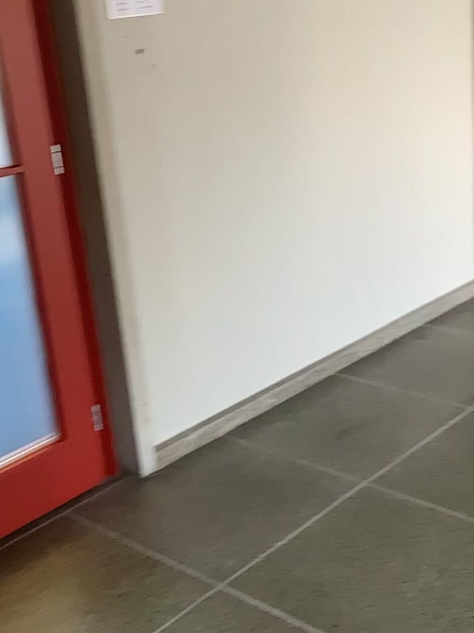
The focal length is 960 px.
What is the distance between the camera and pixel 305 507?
3.01 m

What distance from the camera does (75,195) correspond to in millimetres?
2986

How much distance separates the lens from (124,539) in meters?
2.91

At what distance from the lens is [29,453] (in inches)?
121

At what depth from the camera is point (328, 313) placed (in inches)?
156

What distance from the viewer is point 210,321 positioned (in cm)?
347

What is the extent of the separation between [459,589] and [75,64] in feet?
6.05

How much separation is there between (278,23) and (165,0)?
0.56m

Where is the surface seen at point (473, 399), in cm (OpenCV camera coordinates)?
(89, 31, 366)

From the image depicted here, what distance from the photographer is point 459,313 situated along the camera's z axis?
4560 mm

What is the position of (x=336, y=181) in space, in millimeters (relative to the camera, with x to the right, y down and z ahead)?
(405, -543, 3872)

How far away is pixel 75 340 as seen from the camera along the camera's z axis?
3090 millimetres

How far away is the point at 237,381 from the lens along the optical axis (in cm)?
361

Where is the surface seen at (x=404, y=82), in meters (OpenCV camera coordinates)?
(0.73, -1.01, 4.12)

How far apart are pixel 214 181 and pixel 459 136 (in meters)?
1.66
